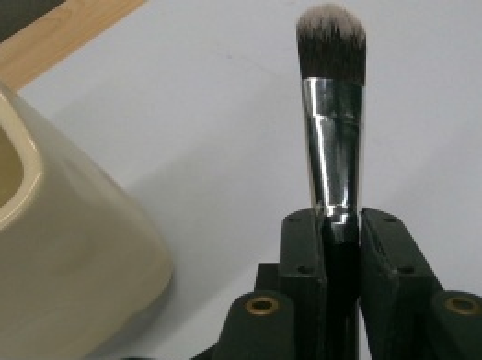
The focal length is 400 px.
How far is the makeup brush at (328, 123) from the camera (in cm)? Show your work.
Real size: about 1.3 cm
Edge pixels: (306, 123), (361, 123)
Apparent size = 361 - 306 = 55 px
Distance = focal length * real size / apparent size = 400 * 1.3 / 55 = 9.5 cm
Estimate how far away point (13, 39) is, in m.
0.344
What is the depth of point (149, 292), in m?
0.199
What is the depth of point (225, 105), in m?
0.261
